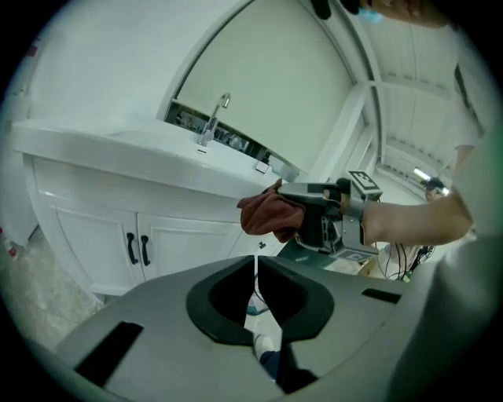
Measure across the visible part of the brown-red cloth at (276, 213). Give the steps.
Actual size ≈ 9.7 cm
Endpoints: (245, 231), (296, 202)
Size in pixels = √((296 - 245)² + (231 - 202)²) = 59 px
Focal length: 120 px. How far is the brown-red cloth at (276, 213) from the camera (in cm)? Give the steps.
Depth = focal length × actual size / size in pixels = 120 × 9.7 / 59 = 19.7 cm
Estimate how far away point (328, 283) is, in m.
0.056
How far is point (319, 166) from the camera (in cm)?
132.4
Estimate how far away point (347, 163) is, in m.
1.832
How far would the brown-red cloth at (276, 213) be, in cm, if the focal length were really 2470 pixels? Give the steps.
Depth = focal length × actual size / size in pixels = 2470 × 9.7 / 59 = 406.1 cm
